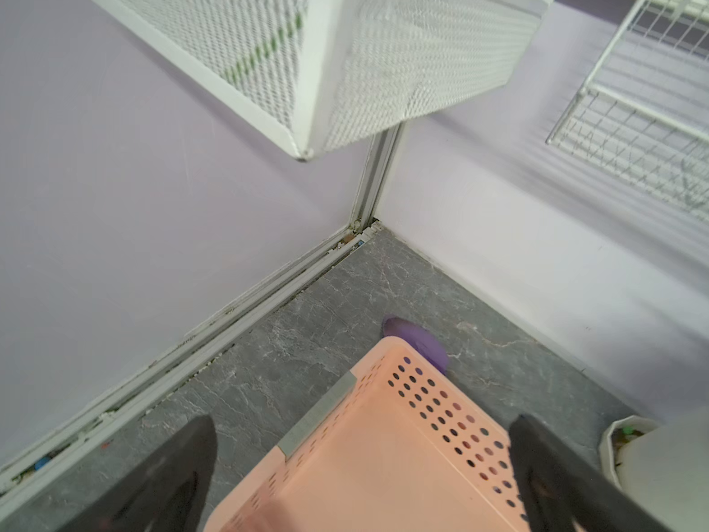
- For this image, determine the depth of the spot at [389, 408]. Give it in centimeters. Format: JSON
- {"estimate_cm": 34.3}
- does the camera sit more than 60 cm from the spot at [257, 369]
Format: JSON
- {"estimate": false}
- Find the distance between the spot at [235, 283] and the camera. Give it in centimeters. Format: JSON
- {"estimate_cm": 41.1}
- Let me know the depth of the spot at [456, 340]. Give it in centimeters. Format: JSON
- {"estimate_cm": 43.4}
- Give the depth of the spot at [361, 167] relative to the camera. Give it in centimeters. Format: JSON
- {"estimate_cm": 50.4}
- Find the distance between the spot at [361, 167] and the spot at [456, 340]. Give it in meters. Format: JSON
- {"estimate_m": 0.294}
